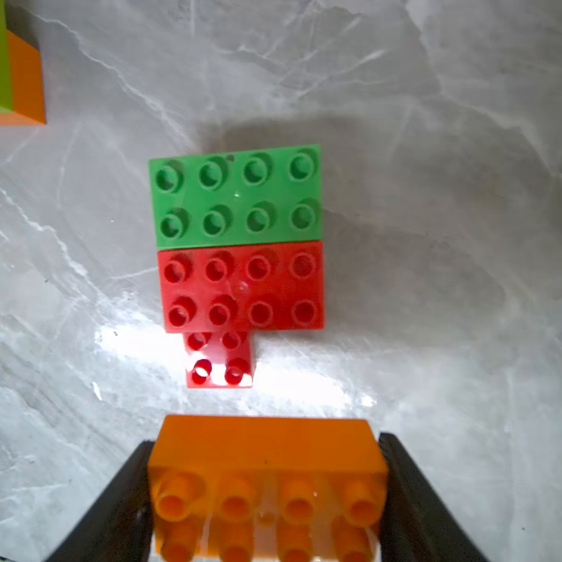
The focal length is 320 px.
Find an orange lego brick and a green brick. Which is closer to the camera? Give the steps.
Orange lego brick: at (282, 483), depth ~ 8.2 cm
Green brick: at (238, 197), depth ~ 11.7 cm
Comparison: 8.2 < 11.7
Closer to the camera: orange lego brick
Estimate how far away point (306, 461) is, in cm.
8.4
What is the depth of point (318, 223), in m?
0.12
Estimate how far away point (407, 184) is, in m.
0.14
